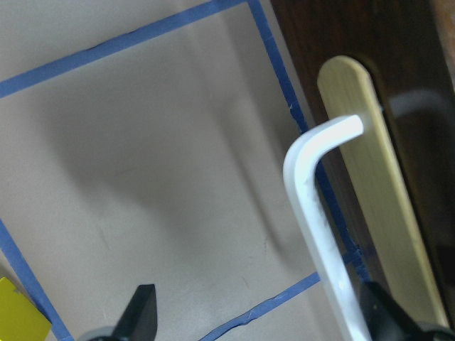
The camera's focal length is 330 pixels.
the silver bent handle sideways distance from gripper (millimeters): 25 to the right
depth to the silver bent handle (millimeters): 134
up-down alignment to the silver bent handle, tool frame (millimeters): 73 up
